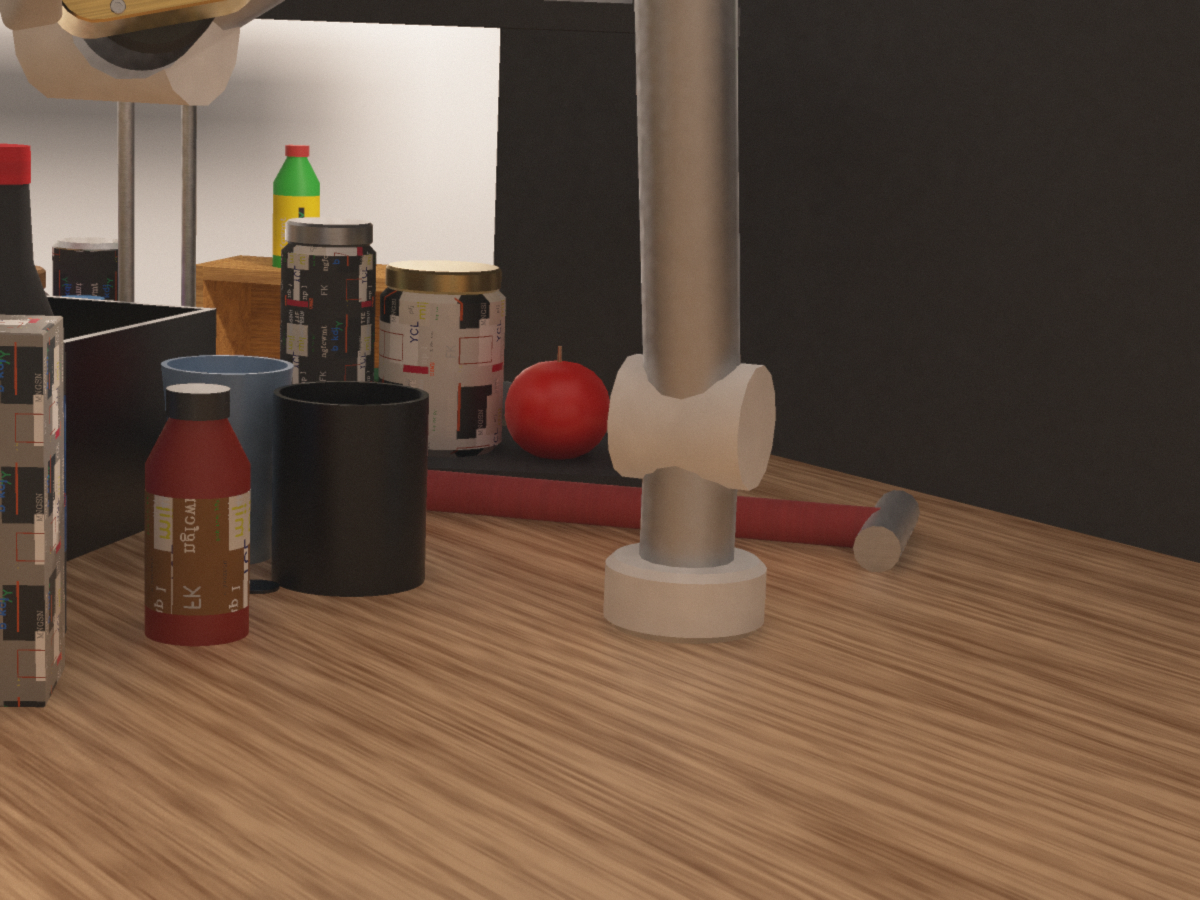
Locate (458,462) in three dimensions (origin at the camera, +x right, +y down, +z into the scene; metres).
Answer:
(-0.091, 0.008, 1.444)

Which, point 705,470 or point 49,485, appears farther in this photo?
point 705,470

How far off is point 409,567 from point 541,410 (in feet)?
0.914

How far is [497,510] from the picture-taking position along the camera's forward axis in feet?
4.438

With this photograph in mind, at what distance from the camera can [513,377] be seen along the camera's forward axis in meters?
1.863

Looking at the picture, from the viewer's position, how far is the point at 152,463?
1050mm

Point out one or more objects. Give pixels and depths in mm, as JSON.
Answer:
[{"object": "coin", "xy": [263, 586], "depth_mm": 1165}, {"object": "mug", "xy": [349, 488], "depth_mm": 1148}]

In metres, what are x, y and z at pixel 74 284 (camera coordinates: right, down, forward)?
(-0.373, -0.117, 1.584)

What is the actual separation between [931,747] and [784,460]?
65.6 centimetres

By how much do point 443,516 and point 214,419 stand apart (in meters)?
0.328

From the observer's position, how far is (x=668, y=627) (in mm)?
1089

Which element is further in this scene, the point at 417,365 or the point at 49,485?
the point at 417,365

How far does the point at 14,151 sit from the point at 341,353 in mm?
465

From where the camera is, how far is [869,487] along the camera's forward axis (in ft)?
4.931

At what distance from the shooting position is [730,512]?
3.630 feet

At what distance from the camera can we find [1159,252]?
1.319 metres

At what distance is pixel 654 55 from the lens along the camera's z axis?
3.379 feet

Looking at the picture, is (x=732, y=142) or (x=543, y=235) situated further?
(x=543, y=235)
